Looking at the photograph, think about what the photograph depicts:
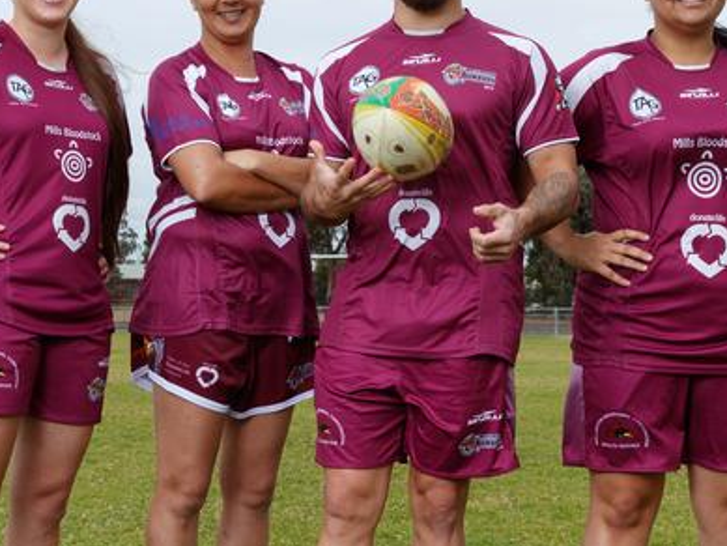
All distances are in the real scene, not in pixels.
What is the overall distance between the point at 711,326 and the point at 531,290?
6717 cm

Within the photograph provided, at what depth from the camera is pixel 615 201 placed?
4309mm

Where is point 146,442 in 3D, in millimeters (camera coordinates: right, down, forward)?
(-2155, 1680, 12489)

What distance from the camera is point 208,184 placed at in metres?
4.22

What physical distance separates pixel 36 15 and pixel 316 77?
95cm

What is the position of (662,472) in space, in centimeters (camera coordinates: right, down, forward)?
(100, 66, 420)

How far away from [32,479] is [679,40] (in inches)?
105

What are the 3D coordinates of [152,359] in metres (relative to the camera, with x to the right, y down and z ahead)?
(-0.76, 0.31, 4.54)

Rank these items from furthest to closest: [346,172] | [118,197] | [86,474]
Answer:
[86,474], [118,197], [346,172]

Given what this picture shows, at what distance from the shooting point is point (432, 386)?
3981mm

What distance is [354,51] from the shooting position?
13.7 ft

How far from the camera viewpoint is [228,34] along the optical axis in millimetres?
4468

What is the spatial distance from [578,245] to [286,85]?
123 centimetres

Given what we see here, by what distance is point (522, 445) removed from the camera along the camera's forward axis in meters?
12.4

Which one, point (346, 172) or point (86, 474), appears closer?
point (346, 172)

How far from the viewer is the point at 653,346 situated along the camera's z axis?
4.19 metres

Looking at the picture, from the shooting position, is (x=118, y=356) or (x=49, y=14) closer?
(x=49, y=14)

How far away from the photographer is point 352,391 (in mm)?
4011

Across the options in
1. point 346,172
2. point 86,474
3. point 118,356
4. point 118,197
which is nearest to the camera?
point 346,172

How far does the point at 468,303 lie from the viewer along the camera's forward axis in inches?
157

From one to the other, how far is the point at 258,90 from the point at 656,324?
1617 mm

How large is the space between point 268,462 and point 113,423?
985 cm

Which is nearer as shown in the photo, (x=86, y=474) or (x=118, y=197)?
(x=118, y=197)
